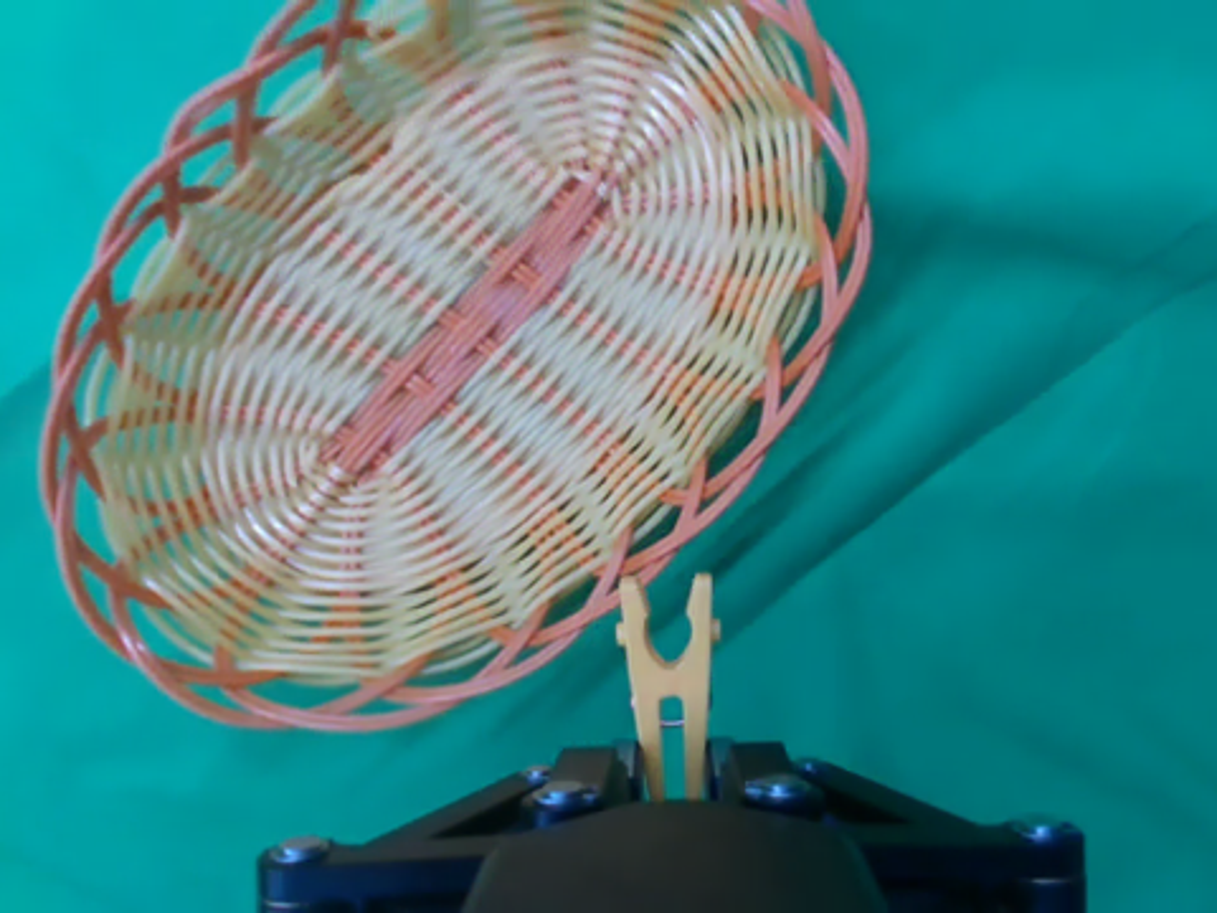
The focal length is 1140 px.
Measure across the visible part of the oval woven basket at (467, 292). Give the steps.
Real span ≈ 17.4 cm
Edge pixels: (57, 365), (822, 365)
Span in the image = 822 - 57 = 765 px
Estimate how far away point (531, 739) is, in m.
0.316
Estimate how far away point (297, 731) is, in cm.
31.3
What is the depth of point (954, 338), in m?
0.310
